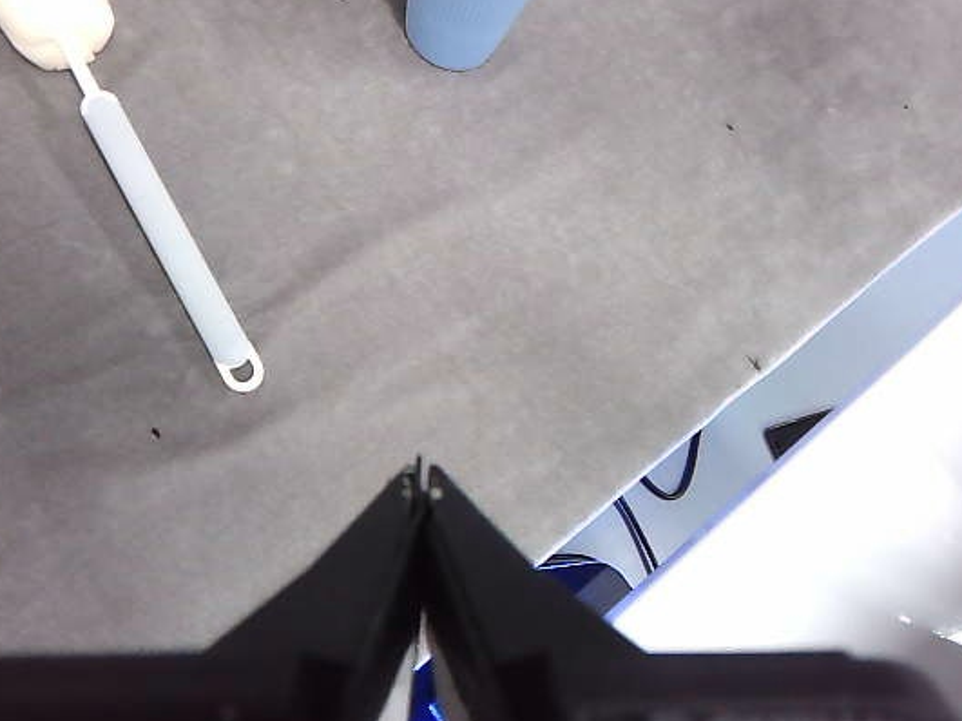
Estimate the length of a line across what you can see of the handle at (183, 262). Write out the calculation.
True size ≈ 16.8 cm
Endpoints: (91, 91), (252, 389)
Size in the image = √((252 − 91)² + (389 − 91)²) = 339 px
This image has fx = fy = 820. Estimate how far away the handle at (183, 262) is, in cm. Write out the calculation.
Distance = focal length × true size ÷ size in the image = 820 × 16.8 ÷ 339 = 40.6 cm
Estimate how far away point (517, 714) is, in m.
0.067
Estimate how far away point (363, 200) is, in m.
0.444
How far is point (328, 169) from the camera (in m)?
0.447
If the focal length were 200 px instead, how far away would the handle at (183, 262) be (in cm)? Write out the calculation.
Distance = focal length × true size ÷ size in the image = 200 × 16.8 ÷ 339 = 9.9 cm
